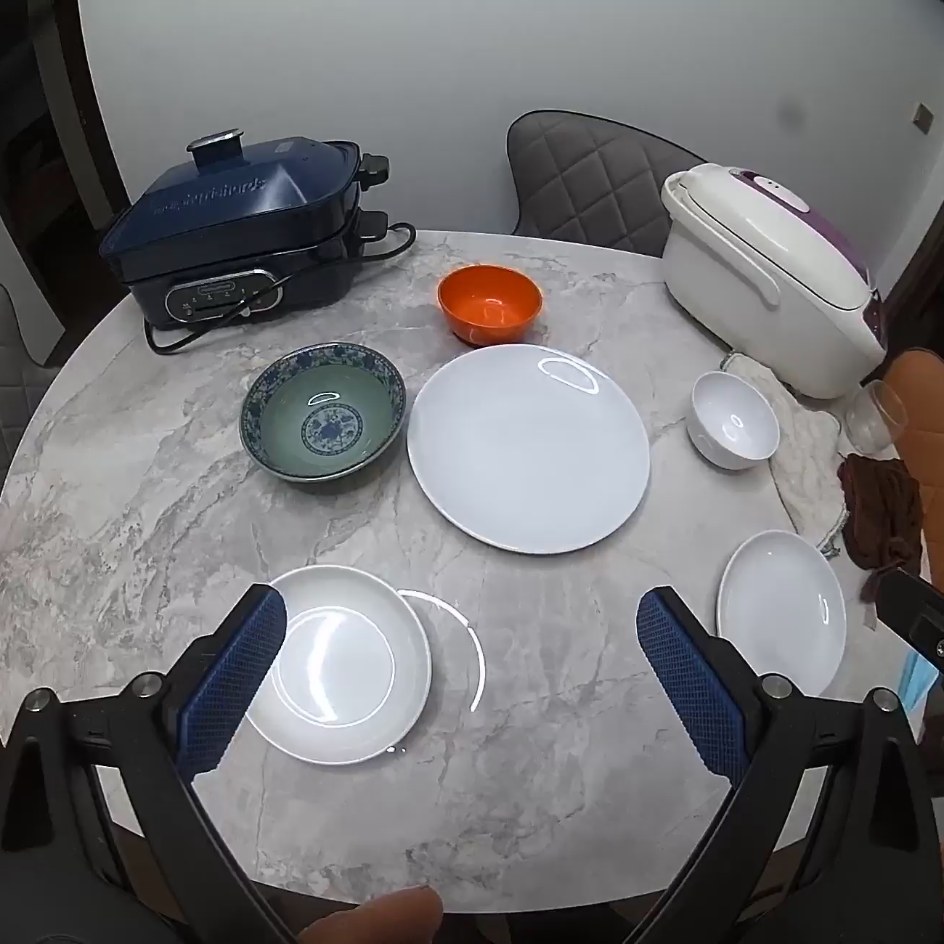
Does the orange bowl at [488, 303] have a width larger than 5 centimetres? yep
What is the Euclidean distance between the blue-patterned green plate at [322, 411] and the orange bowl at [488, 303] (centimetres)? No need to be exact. 23
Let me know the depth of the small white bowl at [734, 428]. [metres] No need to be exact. 0.43
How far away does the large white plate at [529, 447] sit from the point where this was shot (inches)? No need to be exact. 16
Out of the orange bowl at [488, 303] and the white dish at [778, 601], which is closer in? white dish
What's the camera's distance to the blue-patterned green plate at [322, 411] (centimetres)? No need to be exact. 42
